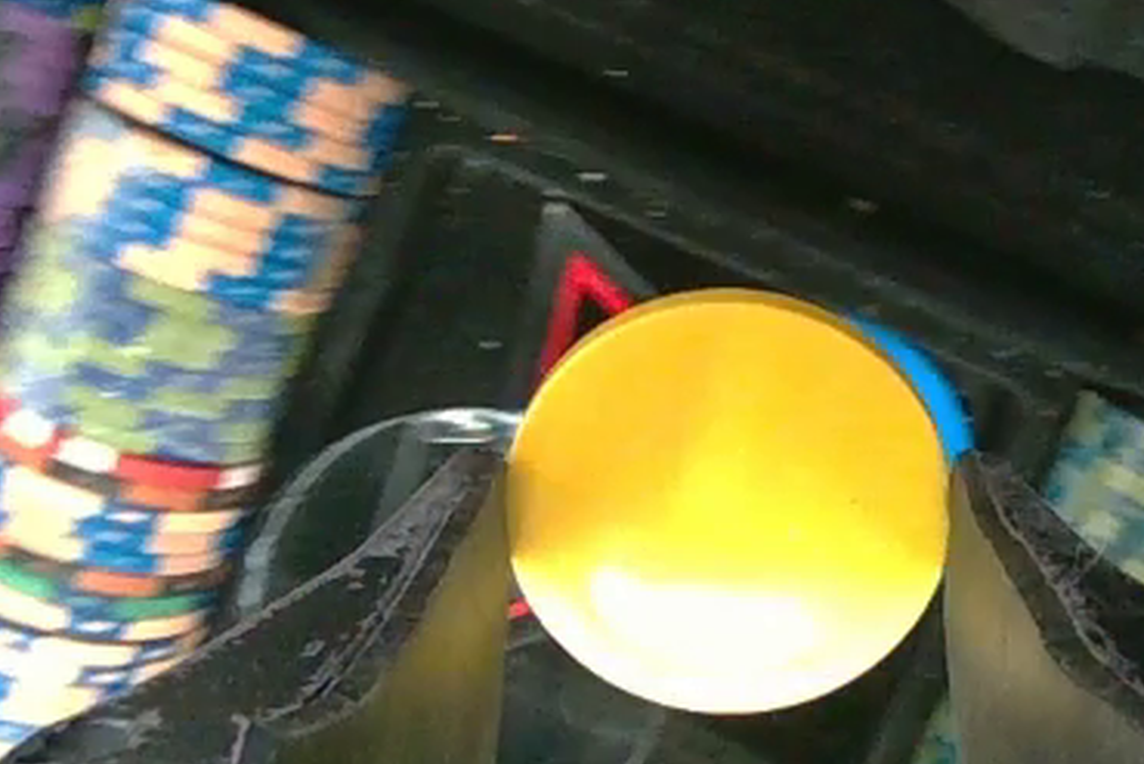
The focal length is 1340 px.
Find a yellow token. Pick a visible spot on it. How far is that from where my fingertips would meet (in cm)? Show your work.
Where the fingertips would meet: pixel (735, 477), depth ≈ 14.9 cm
Yellow token: pixel (725, 446), depth ≈ 14.2 cm
Ahead = object depth - fingertip depth = 14.2 - 14.9 = -0.7 cm
Right of the fingertips ≈ -0.1 cm
Down from the fingertips ≈ -0.4 cm
Distance = √(ahead² + right² + down²) = √((-0.7)² + (-0.1)² + (-0.4)²) = 0.8 cm
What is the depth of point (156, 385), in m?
0.17
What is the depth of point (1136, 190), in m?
0.17
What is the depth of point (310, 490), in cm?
19.4
